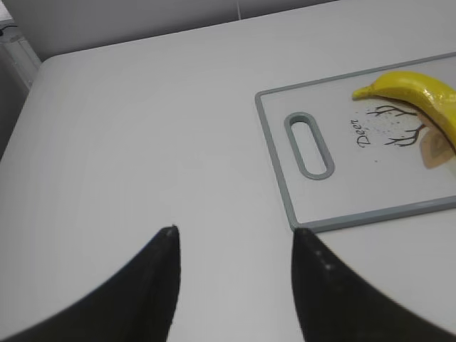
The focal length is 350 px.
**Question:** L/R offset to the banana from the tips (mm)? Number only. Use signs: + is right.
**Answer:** 217

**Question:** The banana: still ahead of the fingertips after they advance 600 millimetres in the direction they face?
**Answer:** No

